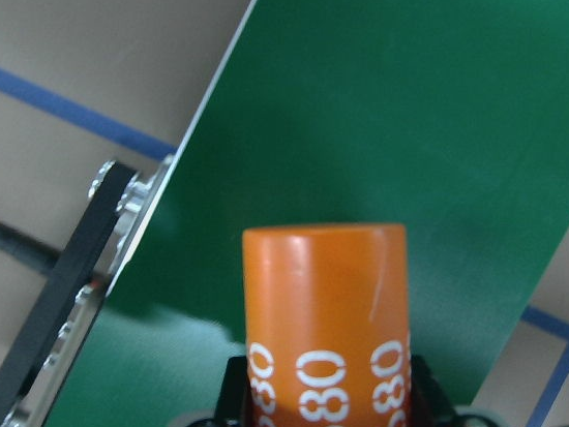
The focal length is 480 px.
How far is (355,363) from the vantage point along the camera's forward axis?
0.385 feet

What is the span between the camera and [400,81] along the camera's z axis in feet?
0.575

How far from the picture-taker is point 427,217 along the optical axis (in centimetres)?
18.2

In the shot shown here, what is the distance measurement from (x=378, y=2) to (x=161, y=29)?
112mm

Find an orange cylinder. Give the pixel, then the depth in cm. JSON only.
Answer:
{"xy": [324, 312], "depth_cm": 11.7}

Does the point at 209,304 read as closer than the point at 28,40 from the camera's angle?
Yes

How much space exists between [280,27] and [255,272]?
91 millimetres

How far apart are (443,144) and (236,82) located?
80 millimetres

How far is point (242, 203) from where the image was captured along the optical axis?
17.5cm

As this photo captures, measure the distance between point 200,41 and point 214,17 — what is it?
0.046ft

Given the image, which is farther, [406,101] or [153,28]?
[153,28]

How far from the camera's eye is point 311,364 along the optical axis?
0.118 metres

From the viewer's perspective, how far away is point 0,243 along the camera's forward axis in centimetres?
23.3

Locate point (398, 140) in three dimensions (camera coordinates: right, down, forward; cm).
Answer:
(4.2, -2.7, 17.8)

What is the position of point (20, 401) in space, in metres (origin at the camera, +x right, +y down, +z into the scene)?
(-0.101, 0.072, 0.184)

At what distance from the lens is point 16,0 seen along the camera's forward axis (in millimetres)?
223

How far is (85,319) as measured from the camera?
17.7 cm
